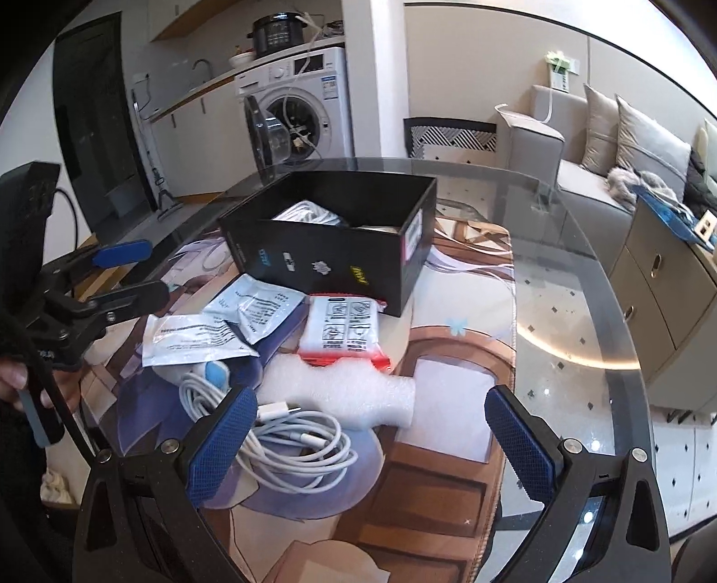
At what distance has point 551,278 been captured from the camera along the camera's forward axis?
23.6 cm

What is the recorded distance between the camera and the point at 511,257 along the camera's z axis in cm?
26.1

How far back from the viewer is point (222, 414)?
0.079 m

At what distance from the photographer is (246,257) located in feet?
0.820

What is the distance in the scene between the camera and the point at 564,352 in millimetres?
170

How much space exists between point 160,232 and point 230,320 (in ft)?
6.541

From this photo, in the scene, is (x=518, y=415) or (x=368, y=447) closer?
(x=518, y=415)

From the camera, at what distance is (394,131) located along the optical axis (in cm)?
123.9

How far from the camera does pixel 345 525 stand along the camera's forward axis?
4.24 inches

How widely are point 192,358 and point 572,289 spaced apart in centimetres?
33.6

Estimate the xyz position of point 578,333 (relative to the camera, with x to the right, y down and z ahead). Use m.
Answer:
(0.189, 0.033, 0.181)

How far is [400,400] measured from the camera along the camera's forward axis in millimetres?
142

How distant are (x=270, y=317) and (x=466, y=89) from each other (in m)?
1.638

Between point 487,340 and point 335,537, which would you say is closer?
point 335,537

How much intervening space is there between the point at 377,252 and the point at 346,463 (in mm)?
129

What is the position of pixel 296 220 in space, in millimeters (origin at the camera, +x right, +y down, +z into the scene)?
(-67, -77, 288)

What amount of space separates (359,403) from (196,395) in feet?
0.361

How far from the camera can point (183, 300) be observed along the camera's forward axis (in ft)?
0.878

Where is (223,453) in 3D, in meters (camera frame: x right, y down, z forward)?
(-0.045, 0.052, 0.072)

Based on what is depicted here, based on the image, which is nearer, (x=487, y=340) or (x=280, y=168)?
(x=487, y=340)

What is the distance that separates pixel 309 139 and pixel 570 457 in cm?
138.9

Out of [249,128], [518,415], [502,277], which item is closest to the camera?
[518,415]

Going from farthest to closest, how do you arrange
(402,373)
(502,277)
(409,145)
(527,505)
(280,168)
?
1. (409,145)
2. (280,168)
3. (502,277)
4. (402,373)
5. (527,505)
